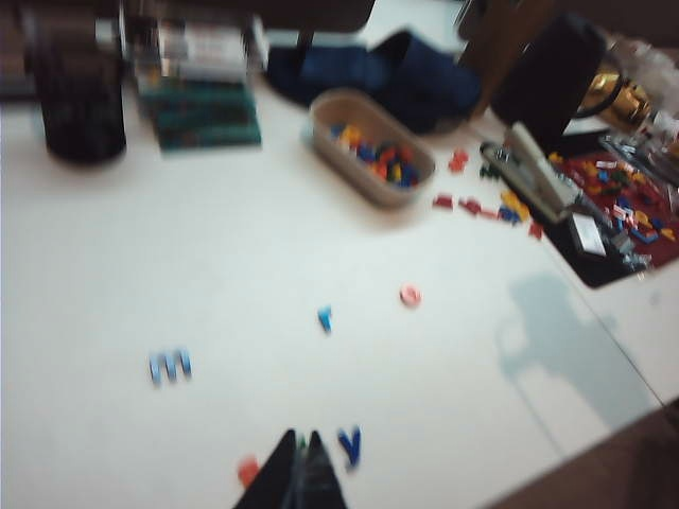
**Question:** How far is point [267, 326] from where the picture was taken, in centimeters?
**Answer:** roughly 50.2 cm

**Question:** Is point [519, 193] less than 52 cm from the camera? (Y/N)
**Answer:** N

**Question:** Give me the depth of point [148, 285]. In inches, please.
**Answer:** roughly 19.3 in

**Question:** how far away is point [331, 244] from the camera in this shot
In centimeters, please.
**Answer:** roughly 59.1 cm

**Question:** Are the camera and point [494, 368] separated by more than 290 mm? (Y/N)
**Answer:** Y

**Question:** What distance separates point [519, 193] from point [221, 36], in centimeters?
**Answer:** roughly 48.8 cm

